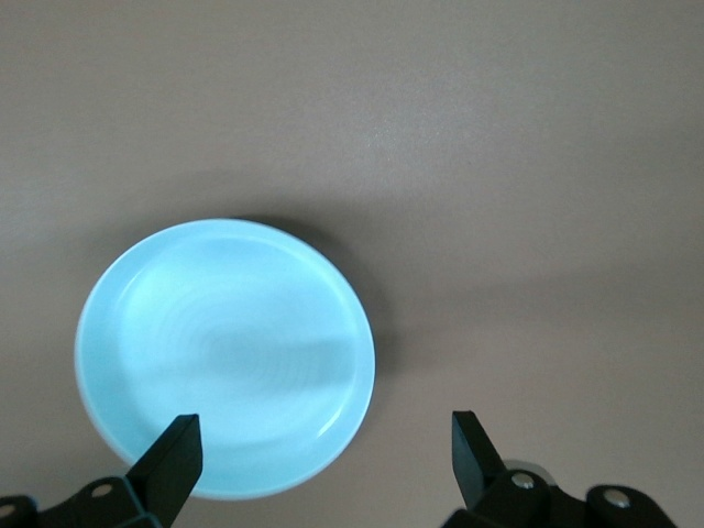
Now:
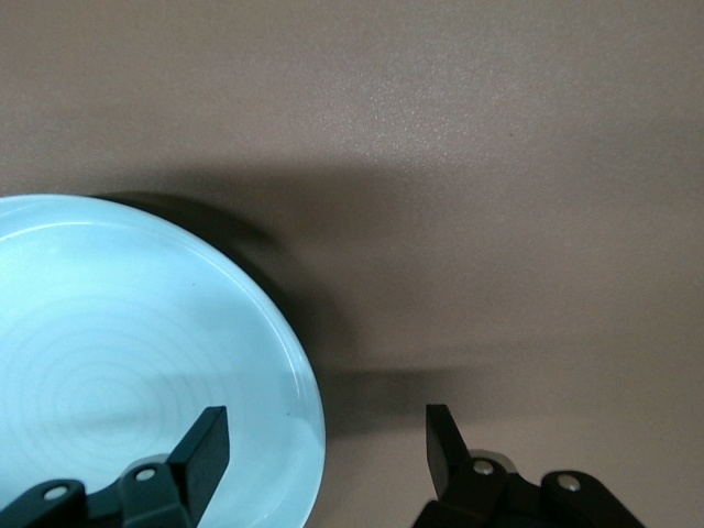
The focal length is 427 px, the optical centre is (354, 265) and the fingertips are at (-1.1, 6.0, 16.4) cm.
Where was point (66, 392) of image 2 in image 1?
[206, 345]
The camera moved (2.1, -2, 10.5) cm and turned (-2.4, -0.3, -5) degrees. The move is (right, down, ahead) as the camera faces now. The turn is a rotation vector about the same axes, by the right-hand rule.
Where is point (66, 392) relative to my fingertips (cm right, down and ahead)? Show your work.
Match in image 1: (206, 345)
Lens distortion: small
With the camera's turn undone = (206, 345) rotated by (2.4, 0.3, 5) degrees = (204, 314)
Disparity in x = 204 - 66 = 138 px
Pixels from centre = 204 - 354 = -150 px
Depth = (focal length * move right - pixels from centre * move ahead) / disparity = (427 * 2.1 - (-150) * 10.5) / 138 = (896.7 - (-1575)) / 138 = 2471.7 / 138 = 17.9 cm
Right of the camera ~ -12.2 cm
Down from the camera ~ 5.4 cm
From the fingertips = (right, down, depth) - fingertips = (-12.2, 5.4, 17.9) - (-1.1, 6.0, 16.4) = (-11.1, -0.6, 1.5) cm
If I closed now, would that point be between the fingertips? no
